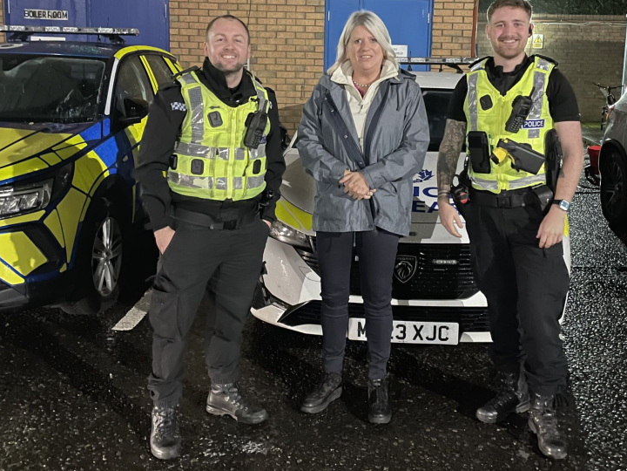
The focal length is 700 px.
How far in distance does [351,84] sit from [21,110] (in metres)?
2.65

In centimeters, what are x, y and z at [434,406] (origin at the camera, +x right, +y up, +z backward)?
(59, -84, -341)

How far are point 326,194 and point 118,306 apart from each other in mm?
2162

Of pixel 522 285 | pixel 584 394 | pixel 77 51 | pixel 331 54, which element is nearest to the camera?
pixel 522 285

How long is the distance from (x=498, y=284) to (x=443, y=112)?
2.15m

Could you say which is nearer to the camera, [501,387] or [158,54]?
[501,387]

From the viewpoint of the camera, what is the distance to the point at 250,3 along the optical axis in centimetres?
936

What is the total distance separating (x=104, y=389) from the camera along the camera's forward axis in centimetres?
356

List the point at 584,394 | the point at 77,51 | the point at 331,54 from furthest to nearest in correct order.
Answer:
the point at 331,54
the point at 77,51
the point at 584,394

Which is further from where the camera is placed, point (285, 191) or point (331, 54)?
point (331, 54)

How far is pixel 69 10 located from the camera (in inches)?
372

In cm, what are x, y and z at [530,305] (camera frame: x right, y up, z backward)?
(93, -30, -297)

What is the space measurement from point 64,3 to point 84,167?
246 inches

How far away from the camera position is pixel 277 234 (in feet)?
12.1

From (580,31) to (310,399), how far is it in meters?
18.9

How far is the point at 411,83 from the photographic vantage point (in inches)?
123

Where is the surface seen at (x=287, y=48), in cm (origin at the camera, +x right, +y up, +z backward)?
(-35, 254, -951)

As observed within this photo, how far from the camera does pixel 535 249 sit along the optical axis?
2952 millimetres

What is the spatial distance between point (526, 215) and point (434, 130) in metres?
2.00

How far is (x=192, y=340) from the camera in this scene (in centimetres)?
423

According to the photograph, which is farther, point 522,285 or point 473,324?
point 473,324

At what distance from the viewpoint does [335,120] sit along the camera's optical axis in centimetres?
312

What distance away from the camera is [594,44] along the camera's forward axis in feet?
63.8
